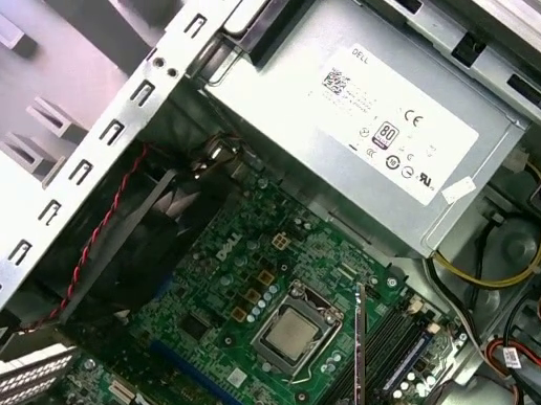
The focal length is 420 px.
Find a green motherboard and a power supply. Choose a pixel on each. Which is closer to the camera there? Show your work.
Green motherboard: at (211, 283), depth ≈ 33.7 cm
Power supply: at (398, 125), depth ≈ 19.5 cm
Comparison: 19.5 < 33.7
Closer: power supply
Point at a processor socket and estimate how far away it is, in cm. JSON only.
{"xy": [290, 334], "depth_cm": 33.1}
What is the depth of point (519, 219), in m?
0.345
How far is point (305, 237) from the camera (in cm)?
33.8
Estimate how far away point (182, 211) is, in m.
0.246
